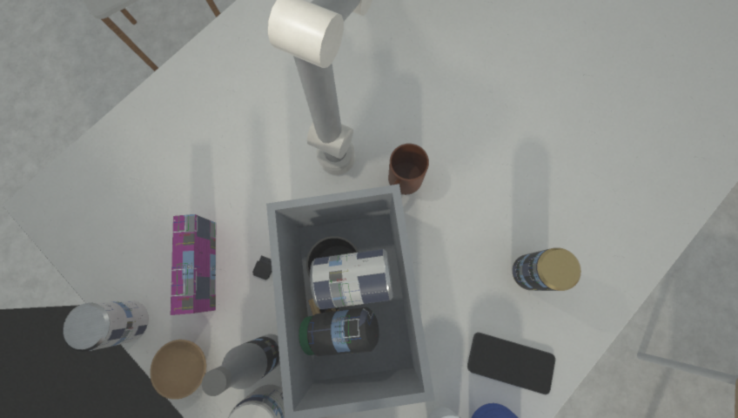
Depth ordering question: pixel (502, 381) in front of the can located at (351, 279) relative to the camera? True or false? False
In this photo, does the jar located at (339, 333) lie less than 27 centimetres from the point the shot was taken from? True or false? False
Who is nearer to the camera, the mug located at (408, 167) or pixel (110, 352)? The mug located at (408, 167)
What's the range from the camera to pixel (384, 205)? ~62.7 centimetres
What distance separates pixel (160, 238) from the camera? ~72.2 centimetres
how far apart the jar located at (339, 333) and the mug located at (408, 167) ~34.6 centimetres
